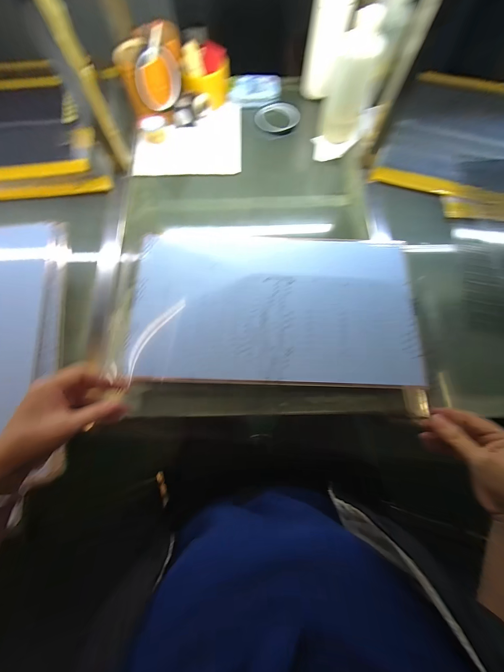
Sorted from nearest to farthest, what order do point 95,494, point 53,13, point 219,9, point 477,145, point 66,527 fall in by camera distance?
point 53,13 < point 66,527 < point 95,494 < point 477,145 < point 219,9

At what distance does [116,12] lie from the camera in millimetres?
479

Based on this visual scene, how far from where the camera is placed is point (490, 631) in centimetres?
29.2

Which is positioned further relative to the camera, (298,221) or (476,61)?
(476,61)

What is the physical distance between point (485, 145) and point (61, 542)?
1.391 metres

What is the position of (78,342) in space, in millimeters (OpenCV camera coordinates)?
(-280, 11, 386)

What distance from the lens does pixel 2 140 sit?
545 millimetres

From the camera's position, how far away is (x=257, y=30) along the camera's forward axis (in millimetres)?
1121

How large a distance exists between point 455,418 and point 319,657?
0.936 ft

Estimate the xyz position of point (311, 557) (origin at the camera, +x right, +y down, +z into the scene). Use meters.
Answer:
(0.058, 0.214, 0.230)

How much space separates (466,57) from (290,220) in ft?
5.148

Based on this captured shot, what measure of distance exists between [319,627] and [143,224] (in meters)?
0.584

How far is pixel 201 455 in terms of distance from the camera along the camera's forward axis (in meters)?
0.583

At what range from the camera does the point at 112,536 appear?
45.5 cm

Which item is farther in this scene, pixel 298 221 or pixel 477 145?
pixel 477 145

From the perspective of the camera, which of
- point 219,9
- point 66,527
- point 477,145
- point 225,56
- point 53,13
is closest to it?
point 53,13

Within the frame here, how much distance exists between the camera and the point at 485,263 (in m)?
0.449

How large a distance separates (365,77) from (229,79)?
0.300m

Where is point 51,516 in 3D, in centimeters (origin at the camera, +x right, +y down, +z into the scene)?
(-32.8, 29.5, 39.0)

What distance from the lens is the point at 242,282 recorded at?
1.327ft

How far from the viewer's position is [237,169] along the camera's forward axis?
496 millimetres

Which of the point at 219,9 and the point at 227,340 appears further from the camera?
the point at 219,9

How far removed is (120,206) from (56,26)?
215 mm
